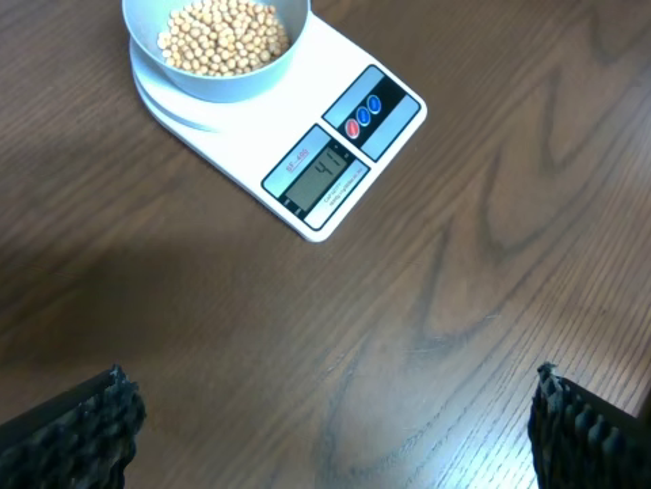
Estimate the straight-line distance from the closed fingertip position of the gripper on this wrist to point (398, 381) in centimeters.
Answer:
23.4

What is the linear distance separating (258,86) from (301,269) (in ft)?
0.43

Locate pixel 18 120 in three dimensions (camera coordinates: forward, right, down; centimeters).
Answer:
(34.3, -23.6, -9.5)

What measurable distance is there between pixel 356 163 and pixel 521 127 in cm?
16.1

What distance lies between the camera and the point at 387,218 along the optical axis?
34.7 centimetres

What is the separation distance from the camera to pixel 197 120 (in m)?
0.32

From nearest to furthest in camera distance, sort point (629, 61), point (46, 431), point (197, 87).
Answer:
point (46, 431) < point (197, 87) < point (629, 61)

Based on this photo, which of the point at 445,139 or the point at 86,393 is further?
the point at 445,139

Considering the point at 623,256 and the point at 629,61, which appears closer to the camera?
the point at 623,256

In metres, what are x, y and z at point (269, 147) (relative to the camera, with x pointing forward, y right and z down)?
(0.330, -0.042, -0.072)

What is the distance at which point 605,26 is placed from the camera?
1.390ft

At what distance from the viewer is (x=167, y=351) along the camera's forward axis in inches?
12.04

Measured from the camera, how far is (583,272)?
350mm

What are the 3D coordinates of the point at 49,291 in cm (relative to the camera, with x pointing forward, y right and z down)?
(31.0, -19.2, 3.2)

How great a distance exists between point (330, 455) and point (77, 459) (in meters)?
0.24

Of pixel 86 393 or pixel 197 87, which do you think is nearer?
pixel 86 393

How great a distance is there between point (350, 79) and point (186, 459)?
30.2 cm

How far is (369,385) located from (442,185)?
0.17 meters

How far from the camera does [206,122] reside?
31.9 centimetres

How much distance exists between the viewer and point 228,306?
0.32 m

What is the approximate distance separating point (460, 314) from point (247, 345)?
159 millimetres

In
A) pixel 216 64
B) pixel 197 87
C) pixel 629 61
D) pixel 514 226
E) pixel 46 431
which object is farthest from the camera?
pixel 629 61

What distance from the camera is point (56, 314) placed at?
0.31 m

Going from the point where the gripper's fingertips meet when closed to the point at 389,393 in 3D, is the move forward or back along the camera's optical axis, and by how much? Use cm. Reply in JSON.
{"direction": "forward", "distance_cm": 21.6}

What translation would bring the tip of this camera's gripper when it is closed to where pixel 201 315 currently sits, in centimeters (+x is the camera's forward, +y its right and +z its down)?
(21.9, -9.0, 1.7)

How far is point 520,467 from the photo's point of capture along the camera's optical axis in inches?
12.02

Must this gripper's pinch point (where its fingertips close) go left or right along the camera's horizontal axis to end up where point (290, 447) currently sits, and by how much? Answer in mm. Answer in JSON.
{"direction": "left", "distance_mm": 25}
